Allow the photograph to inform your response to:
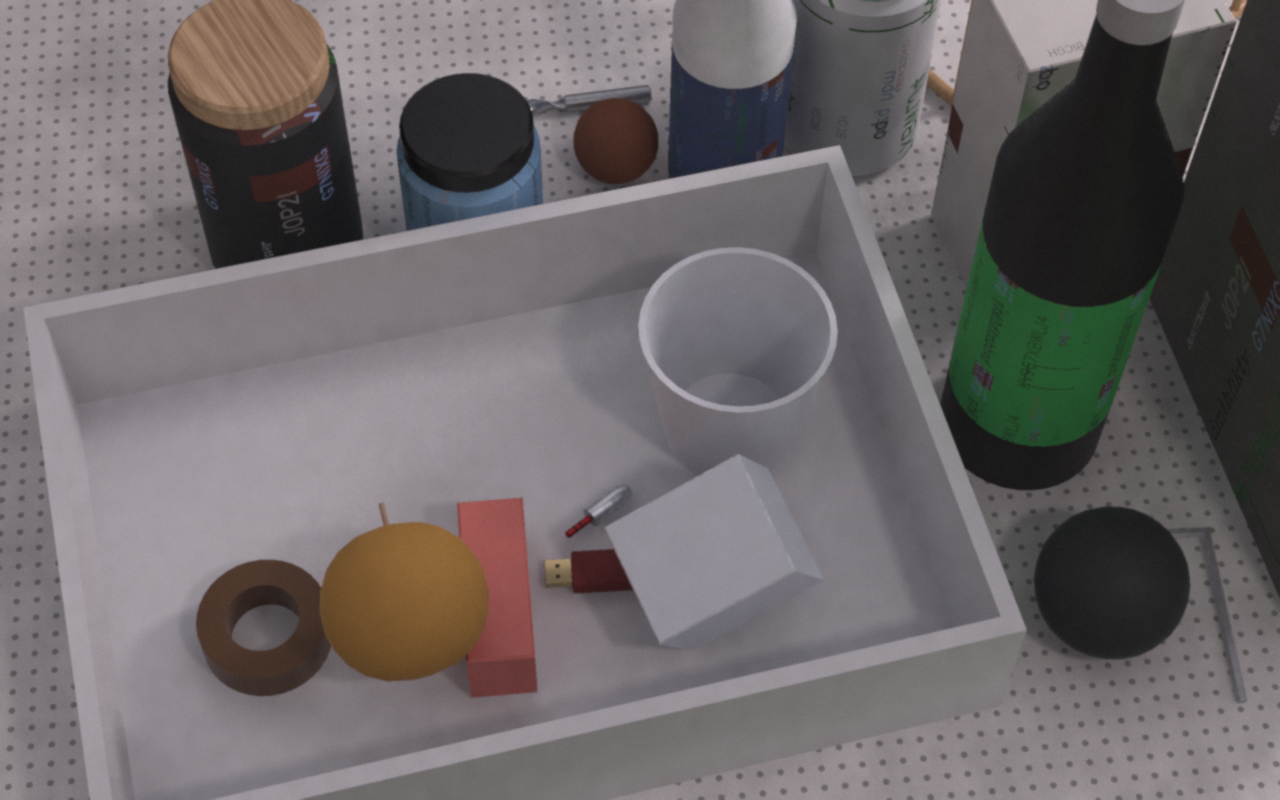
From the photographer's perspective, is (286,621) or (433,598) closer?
(433,598)

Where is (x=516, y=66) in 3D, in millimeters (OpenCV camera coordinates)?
(-65, -174, 1178)

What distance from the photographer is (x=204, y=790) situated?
959mm

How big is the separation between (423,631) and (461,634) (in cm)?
1.8

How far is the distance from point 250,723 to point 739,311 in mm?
287

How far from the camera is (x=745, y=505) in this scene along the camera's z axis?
3.099 feet

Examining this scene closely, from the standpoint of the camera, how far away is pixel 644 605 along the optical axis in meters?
0.951

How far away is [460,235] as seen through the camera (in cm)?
102.7

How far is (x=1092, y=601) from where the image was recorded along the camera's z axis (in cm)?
95.2

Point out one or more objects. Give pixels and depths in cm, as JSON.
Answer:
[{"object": "hex key", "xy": [1219, 605], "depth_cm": 100.9}]

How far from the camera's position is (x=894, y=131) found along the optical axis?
1113mm

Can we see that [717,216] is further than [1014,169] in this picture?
Yes

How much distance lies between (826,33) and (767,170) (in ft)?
0.230

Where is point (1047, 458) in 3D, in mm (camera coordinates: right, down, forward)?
(184, 26, 1021)

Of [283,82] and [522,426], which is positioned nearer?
[283,82]

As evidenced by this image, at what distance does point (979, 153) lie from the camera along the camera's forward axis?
103.8 centimetres

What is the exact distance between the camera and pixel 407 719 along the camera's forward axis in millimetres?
978

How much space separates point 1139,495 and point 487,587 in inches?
12.37
